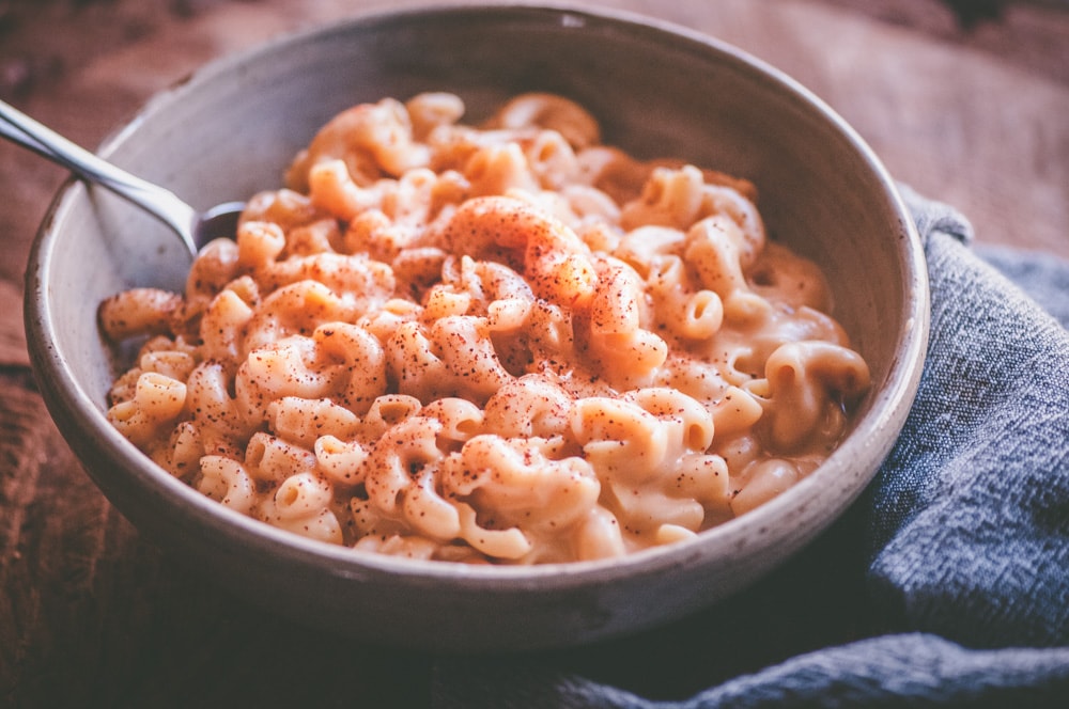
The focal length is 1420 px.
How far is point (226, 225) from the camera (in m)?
0.289
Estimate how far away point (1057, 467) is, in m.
0.225
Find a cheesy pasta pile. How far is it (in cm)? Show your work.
Position in the image: (490, 344)
Edges: (110, 339), (858, 355)
Apparent size = sqrt((858 - 110)^2 + (355 - 339)^2) = 748 px
Actual size ≈ 13.2 cm
Distance = focal length * actual size / apparent size = 1420 * 13.2 / 748 = 25.1 cm
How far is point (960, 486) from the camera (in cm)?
23.0
